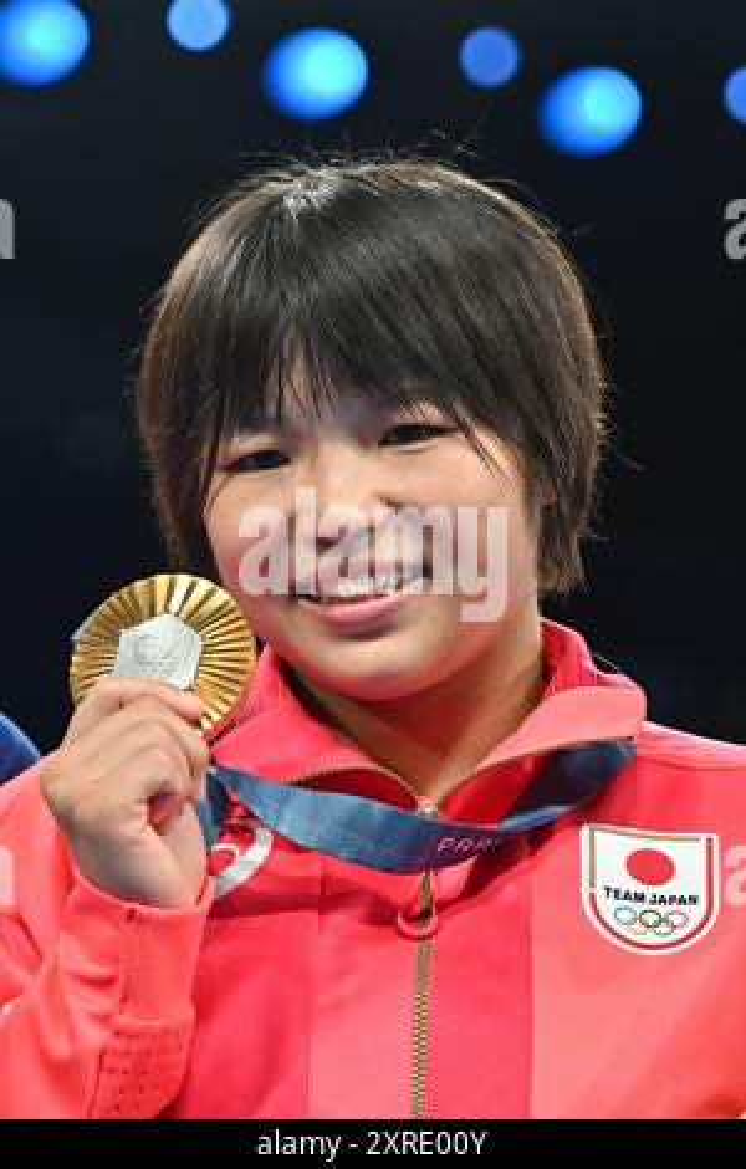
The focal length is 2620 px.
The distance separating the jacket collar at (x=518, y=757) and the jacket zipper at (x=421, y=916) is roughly 0.09 m.
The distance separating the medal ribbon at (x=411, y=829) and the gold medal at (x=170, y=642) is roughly 0.15 m.
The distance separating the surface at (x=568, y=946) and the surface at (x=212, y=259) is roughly 0.39 m.
